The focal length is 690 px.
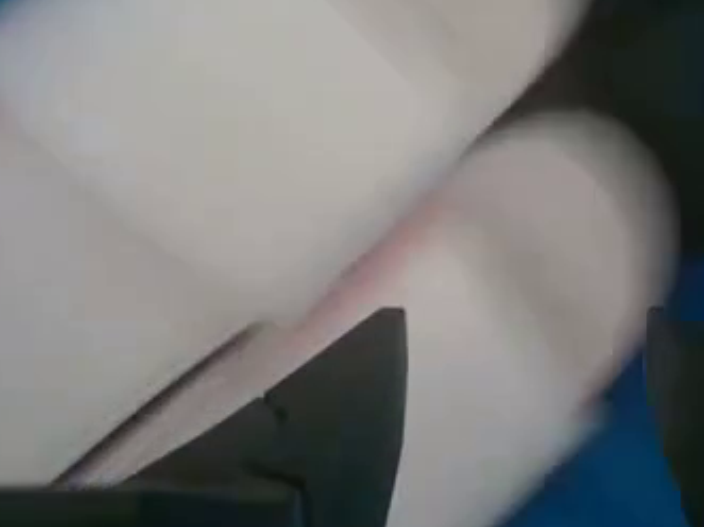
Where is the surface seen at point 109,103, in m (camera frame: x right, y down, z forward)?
(-0.055, -0.038, 0.170)

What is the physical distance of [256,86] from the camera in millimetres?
168

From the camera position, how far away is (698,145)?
210mm

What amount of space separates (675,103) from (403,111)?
9.9cm

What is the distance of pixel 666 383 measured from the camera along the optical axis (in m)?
0.100

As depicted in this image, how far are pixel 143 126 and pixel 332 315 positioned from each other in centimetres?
6.4

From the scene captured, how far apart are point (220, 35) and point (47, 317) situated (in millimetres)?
84

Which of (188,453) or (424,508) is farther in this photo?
(424,508)

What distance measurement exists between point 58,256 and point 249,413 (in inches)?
5.13

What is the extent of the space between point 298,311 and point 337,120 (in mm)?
49

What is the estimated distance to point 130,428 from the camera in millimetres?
195

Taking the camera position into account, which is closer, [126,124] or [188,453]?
[188,453]

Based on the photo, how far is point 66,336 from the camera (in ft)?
0.627

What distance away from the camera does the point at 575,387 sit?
183 mm

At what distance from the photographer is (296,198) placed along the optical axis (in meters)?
0.173

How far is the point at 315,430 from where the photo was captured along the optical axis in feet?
0.234

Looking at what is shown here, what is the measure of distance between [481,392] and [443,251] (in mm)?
38

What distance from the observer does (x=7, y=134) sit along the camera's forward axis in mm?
180

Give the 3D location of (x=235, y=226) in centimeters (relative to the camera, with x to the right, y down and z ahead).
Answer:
(-2.7, -0.9, 17.5)

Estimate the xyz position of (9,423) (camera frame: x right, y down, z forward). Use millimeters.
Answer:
(-86, 41, 196)

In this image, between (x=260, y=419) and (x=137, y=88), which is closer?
(x=260, y=419)
